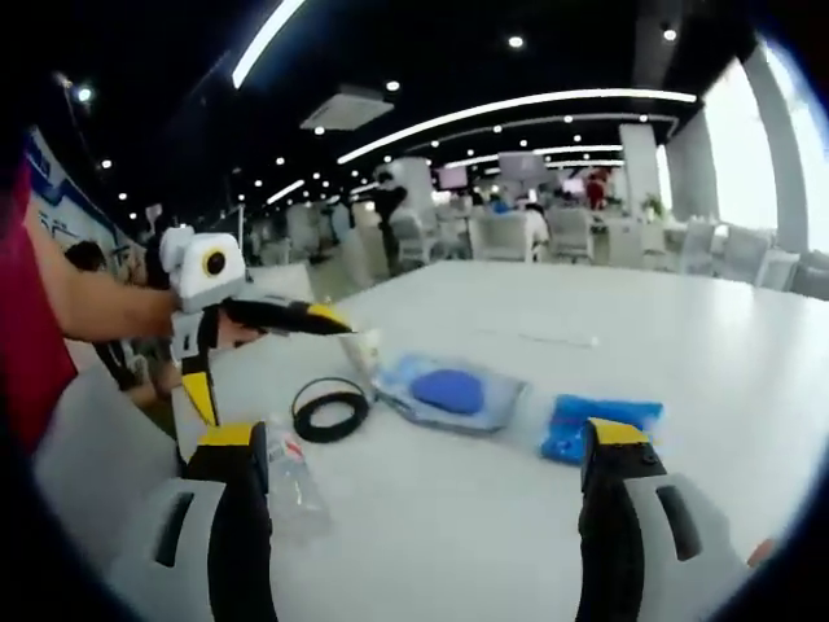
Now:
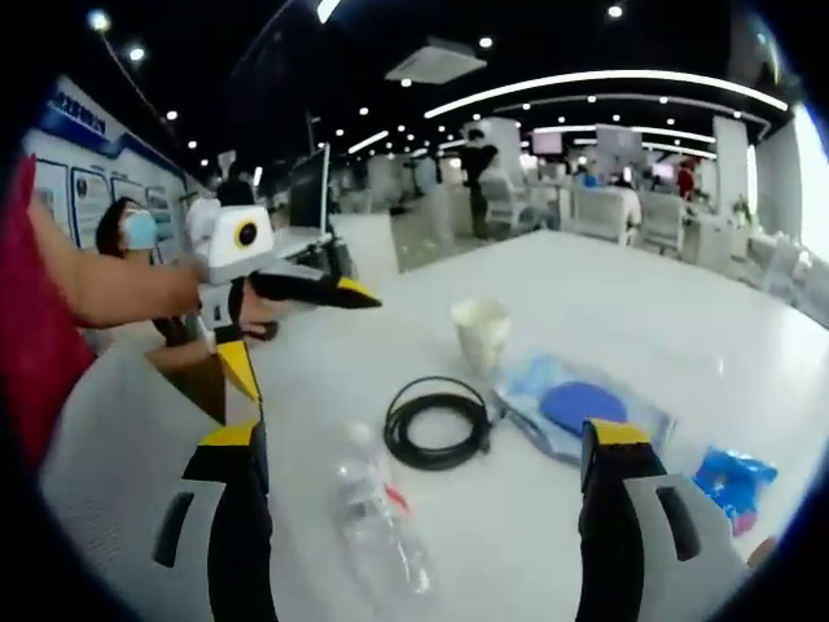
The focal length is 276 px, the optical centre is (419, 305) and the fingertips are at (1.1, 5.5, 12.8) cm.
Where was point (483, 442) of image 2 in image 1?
[362, 419]
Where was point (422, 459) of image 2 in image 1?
[318, 435]
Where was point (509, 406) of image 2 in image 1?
[382, 392]
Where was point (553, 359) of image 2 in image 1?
[422, 356]
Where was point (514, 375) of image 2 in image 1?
[388, 370]
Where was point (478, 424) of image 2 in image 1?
[358, 407]
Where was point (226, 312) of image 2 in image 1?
[194, 342]
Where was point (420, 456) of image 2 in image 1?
[316, 434]
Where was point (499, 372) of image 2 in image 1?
[376, 370]
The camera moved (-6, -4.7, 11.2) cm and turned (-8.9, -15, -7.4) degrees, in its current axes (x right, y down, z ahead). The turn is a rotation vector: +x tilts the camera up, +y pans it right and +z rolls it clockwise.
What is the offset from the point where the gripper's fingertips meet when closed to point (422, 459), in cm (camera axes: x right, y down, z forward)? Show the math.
Same point in image 1: (318, 435)
Lens distortion: large, but it mostly cancels out here
With the camera's turn undone = (318, 435) rotated by (8.9, 15, 7.4) degrees = (386, 372)
Disparity in y = 372 - 459 = -87 px
Pixels from centre = 372 - 305 = 67 px
Depth = (focal length × move down - pixels from centre × move ahead) / disparity = (276 × (-4.7) - 67 × 11.2) / (-87) = (-1297.2 - 750.4) / (-87) = -2047.6 / (-87) = 23.5 cm
Right of the camera ≈ 0.3 cm
Down from the camera ≈ 14.7 cm
From the fingertips = (right, down, depth) - fingertips = (0.3, 14.7, 23.5) - (1.1, 5.5, 12.8) = (-0.8, 9.2, 10.7) cm
Between the fingers? no
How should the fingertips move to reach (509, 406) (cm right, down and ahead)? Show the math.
Same point in image 1: (382, 392)
Lens distortion: too large to triangulate
Depth ≈ 27.4 cm
Right of the camera ≈ 9.8 cm
Down from the camera ≈ 10.9 cm
From the fingertips = (right, down, depth) - fingertips = (9.8, 10.9, 27.4) - (1.1, 5.5, 12.8) = (8.7, 5.4, 14.6) cm
Between the fingers? no
